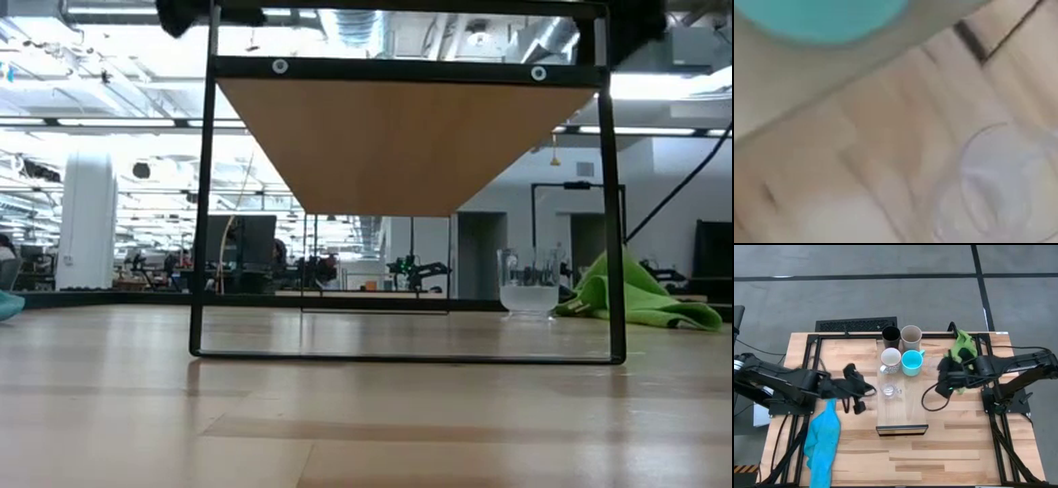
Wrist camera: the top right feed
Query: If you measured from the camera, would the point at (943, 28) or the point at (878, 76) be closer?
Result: the point at (943, 28)
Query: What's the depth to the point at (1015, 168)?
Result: approx. 38.3 cm
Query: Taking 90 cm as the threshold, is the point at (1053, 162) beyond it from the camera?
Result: no
